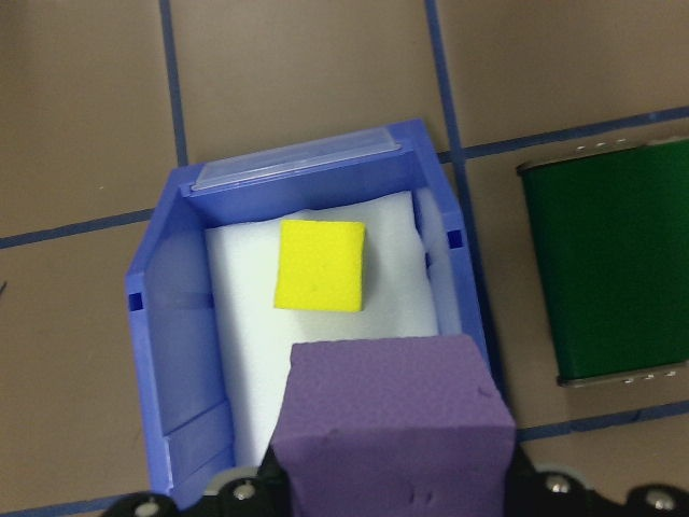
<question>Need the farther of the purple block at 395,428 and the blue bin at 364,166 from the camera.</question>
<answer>That's the blue bin.</answer>
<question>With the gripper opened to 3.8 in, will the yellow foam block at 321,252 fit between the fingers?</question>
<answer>Yes</answer>
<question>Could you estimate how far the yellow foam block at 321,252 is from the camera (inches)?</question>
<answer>The yellow foam block at 321,252 sits about 13 in away.</answer>
